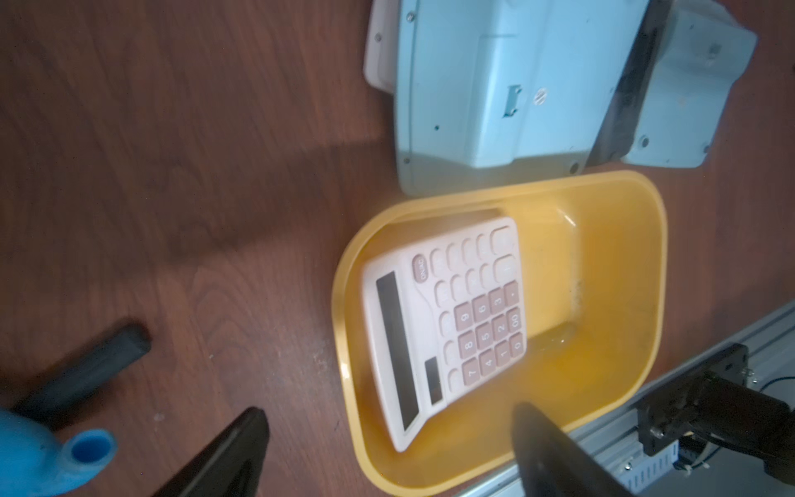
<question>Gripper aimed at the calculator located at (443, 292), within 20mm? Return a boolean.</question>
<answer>False</answer>
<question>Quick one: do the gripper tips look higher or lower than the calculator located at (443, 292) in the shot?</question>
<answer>In the shot, the gripper tips appear lower than the calculator located at (443, 292).</answer>
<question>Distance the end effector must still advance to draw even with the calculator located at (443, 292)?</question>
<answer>3.6in along the approach axis.</answer>
